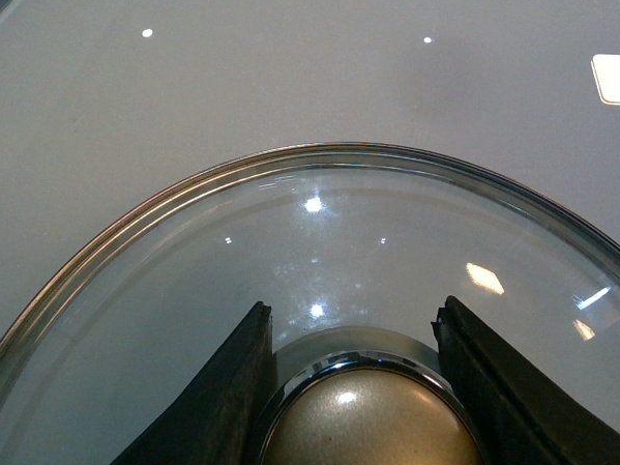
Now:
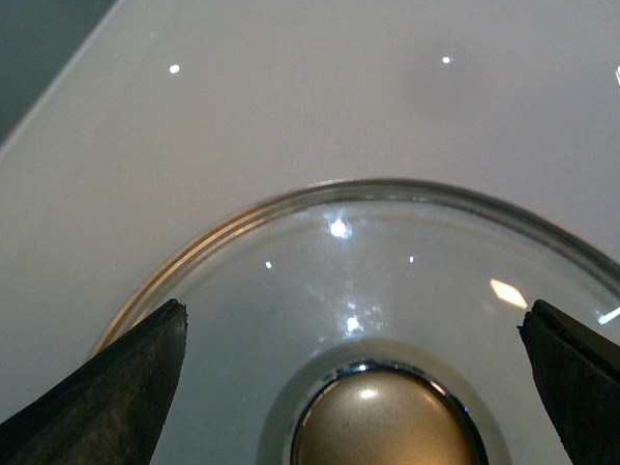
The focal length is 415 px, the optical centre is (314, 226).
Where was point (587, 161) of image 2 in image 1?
[576, 133]
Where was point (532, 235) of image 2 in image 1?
[523, 210]
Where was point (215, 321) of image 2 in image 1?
[169, 300]
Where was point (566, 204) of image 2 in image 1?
[556, 178]
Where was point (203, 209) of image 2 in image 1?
[155, 171]
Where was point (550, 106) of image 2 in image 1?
[538, 73]
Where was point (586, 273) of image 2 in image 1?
[577, 252]
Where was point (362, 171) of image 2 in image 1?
[339, 134]
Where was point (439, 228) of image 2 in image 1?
[423, 199]
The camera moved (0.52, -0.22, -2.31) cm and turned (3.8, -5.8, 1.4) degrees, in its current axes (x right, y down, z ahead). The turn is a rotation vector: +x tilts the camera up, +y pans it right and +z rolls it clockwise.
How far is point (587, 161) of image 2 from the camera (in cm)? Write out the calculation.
Match in image 1: (576, 133)
Lens distortion: small
Corrected for the turn = (576, 133) rotated by (-3.8, 5.8, -1.4) degrees = (633, 149)
Disparity in x = 633 - 587 = 46 px
Pixels from centre = 633 - 314 = 319 px
Depth = (focal length × move right - pixels from centre × move ahead) / disparity = (415 × 0.52 - 319 × (-2.31)) / 46 = (215.8 - (-736.89)) / 46 = 952.69 / 46 = 20.7 cm
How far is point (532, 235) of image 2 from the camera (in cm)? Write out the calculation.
Match in image 1: (523, 210)
Lens distortion: small
Corrected for the turn = (523, 210) rotated by (-3.8, 5.8, -1.4) degrees = (578, 231)
Disparity in x = 578 - 532 = 46 px
Pixels from centre = 578 - 314 = 264 px
Depth = (focal length × move right - pixels from centre × move ahead) / disparity = (415 × 0.52 - 264 × (-2.31)) / 46 = (215.8 - (-609.84)) / 46 = 825.64 / 46 = 17.9 cm
